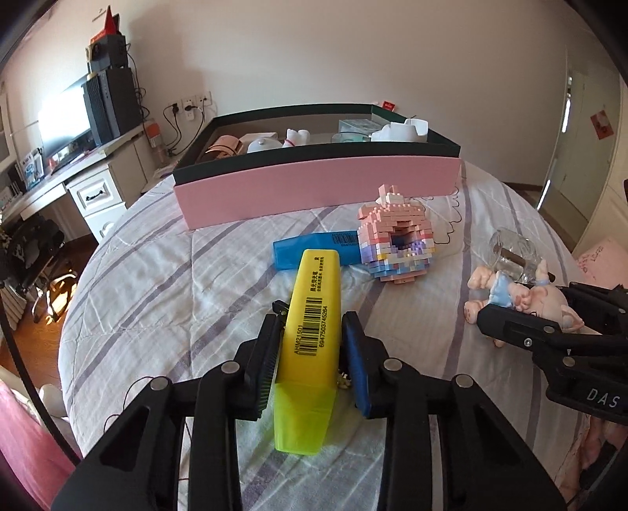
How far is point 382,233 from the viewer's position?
137mm

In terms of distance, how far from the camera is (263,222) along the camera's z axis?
20.1cm

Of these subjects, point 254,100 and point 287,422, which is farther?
point 254,100

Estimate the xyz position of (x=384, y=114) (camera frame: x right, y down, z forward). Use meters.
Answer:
(0.124, -0.233, 0.330)

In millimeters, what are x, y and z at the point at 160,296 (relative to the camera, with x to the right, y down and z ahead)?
(-103, 27, 144)

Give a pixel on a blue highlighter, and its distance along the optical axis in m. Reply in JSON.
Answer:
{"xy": [294, 252], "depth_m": 0.155}

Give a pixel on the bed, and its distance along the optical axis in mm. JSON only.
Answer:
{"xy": [165, 275], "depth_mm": 159}

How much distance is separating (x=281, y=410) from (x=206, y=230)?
16.4 centimetres

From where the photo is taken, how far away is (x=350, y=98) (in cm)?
117.4

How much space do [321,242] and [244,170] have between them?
8.6 cm

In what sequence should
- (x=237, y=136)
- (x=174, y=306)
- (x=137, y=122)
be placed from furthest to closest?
(x=137, y=122), (x=237, y=136), (x=174, y=306)

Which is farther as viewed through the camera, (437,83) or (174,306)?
(437,83)

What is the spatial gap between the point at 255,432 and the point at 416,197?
0.241 meters

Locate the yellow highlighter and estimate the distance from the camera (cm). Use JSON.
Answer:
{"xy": [309, 337], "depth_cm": 9.9}

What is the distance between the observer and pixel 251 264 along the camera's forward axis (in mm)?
165

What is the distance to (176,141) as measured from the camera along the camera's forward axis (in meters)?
1.119

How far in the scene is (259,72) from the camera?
990 mm

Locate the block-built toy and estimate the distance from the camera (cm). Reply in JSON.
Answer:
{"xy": [397, 244], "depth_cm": 14.8}

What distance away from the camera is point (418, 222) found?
14.4cm

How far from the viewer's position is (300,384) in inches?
3.32

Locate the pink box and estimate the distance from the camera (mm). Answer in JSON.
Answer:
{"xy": [314, 188], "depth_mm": 202}

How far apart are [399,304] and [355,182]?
0.386 feet
